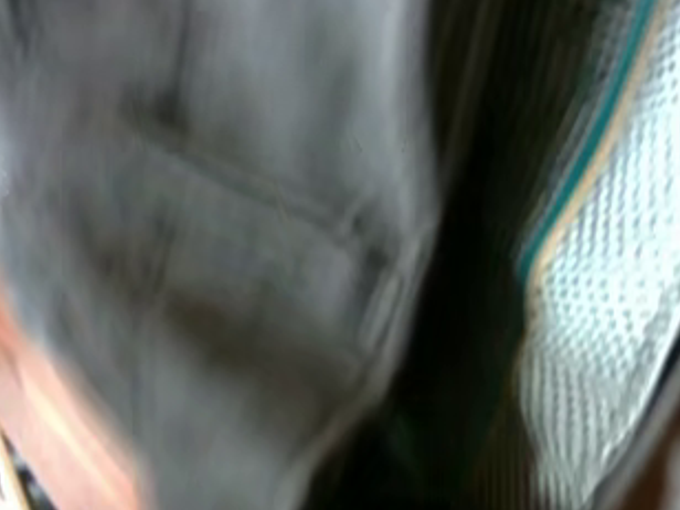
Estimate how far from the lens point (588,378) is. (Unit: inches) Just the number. 3.6
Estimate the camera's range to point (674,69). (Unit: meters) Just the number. 0.072
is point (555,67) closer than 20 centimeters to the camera Yes.
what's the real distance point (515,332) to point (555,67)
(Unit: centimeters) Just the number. 3.7
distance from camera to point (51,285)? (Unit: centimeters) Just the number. 17.4
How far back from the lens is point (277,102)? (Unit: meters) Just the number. 0.121
